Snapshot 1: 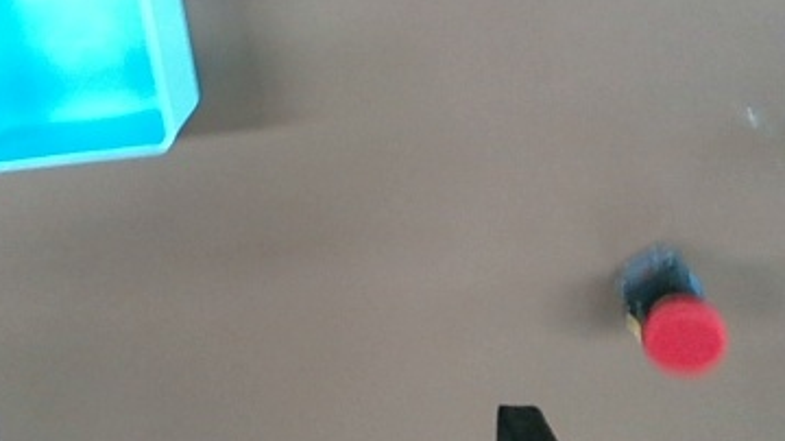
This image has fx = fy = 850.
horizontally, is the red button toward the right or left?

Right

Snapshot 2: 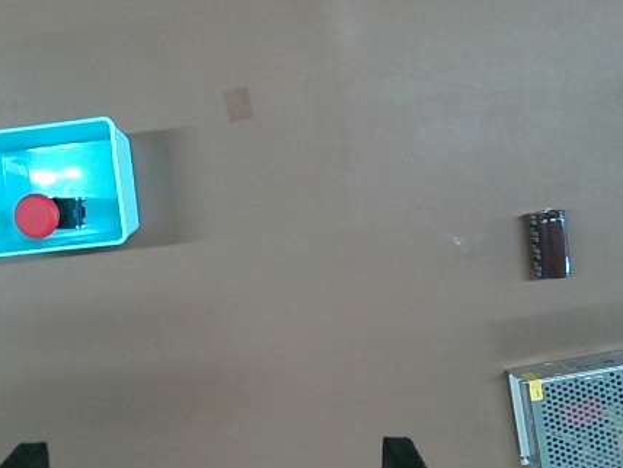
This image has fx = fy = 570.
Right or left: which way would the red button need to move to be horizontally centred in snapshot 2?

Right

